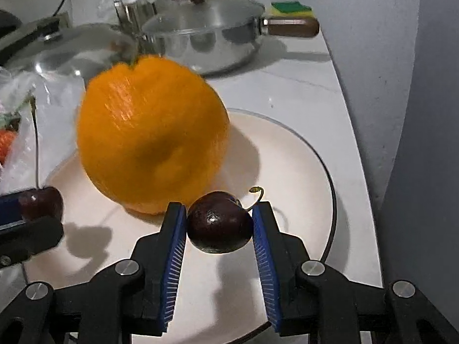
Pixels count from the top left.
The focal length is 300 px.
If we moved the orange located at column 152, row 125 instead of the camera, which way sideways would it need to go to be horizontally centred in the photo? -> right
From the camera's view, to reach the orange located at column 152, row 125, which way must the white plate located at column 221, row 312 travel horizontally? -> left
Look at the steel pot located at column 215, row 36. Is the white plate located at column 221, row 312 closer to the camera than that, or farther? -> closer
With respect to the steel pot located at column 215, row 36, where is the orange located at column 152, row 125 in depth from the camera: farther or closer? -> closer
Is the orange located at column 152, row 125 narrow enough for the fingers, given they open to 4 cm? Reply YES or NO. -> NO
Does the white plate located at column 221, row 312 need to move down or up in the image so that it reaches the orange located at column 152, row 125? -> up
